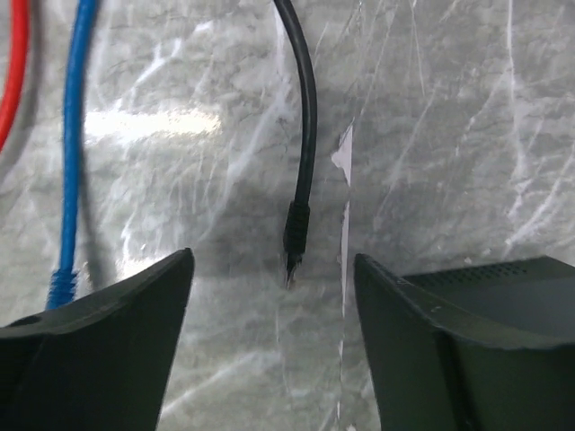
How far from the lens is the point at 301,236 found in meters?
0.172

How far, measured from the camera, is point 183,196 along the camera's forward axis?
0.552 ft

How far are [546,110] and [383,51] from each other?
90 millimetres

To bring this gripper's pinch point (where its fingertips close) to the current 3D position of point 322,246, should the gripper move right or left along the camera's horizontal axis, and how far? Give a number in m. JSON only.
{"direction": "right", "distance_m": 0.025}

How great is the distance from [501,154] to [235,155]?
0.442ft

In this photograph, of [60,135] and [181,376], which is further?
[181,376]

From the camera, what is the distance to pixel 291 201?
17.4cm

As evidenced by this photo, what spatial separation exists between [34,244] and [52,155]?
0.044 metres

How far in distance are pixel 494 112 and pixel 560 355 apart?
0.164 m

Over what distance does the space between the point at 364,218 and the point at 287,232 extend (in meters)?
0.040

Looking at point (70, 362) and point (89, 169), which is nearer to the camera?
point (70, 362)

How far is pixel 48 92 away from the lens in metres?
0.152

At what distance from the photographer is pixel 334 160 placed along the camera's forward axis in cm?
17.1

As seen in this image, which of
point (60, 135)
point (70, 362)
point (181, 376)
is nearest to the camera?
point (70, 362)

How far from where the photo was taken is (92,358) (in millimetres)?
75

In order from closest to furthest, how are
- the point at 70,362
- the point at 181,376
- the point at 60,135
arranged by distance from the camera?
the point at 70,362
the point at 60,135
the point at 181,376

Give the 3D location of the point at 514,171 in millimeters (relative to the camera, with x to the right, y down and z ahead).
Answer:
(119, -24, 181)

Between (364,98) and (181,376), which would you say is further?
(181,376)

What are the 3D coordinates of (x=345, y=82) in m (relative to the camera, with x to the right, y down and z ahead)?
(0.028, -0.063, 0.163)

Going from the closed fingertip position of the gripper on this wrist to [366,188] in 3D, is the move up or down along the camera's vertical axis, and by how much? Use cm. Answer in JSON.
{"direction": "up", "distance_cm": 3.2}

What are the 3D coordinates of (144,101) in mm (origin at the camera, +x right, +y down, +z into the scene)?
(-64, -52, 157)

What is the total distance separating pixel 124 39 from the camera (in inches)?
5.93

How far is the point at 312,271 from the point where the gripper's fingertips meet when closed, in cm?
4.0

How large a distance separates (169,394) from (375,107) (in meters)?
0.186

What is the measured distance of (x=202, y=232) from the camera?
17.3cm

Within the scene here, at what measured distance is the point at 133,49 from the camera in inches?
5.98

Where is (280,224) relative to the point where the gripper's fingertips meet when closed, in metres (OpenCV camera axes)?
(0.003, -0.015, 0.026)
